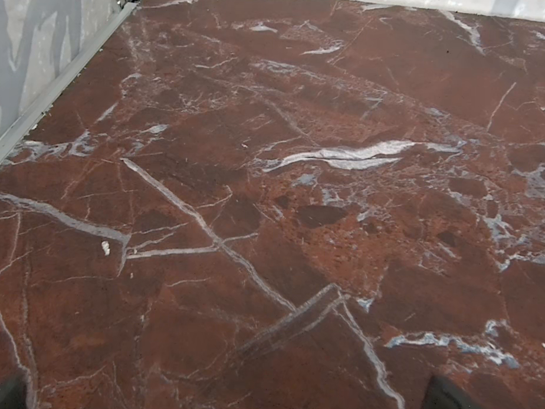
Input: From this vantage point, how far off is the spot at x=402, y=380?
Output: 18.6 cm
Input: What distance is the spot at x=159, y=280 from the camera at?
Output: 20.4 cm
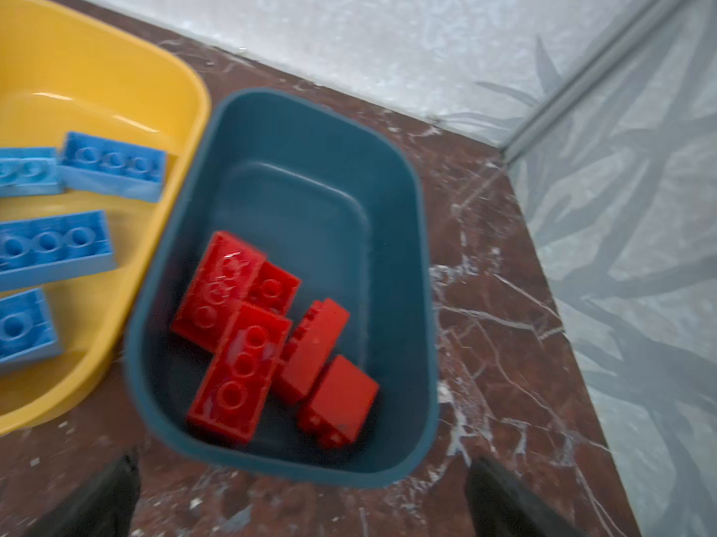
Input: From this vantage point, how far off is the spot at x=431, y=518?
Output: 23.2 cm
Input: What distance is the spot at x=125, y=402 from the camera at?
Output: 17.4 cm
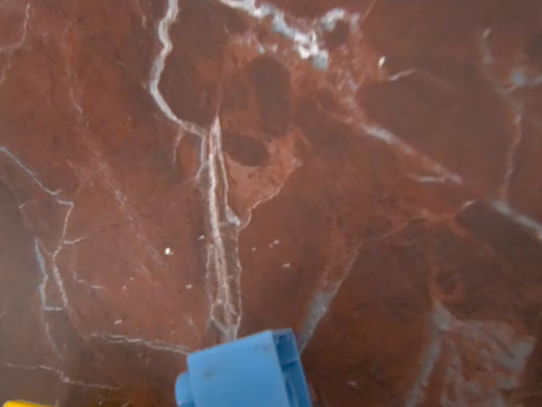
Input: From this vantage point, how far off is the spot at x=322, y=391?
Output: 10.7 cm
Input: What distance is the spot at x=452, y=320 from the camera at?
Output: 10.6 cm
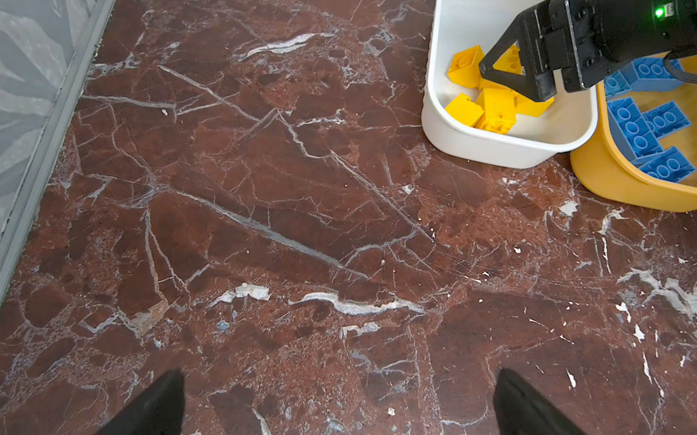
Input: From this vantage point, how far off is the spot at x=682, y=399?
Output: 30.6 cm
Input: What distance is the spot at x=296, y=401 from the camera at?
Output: 28.2 cm
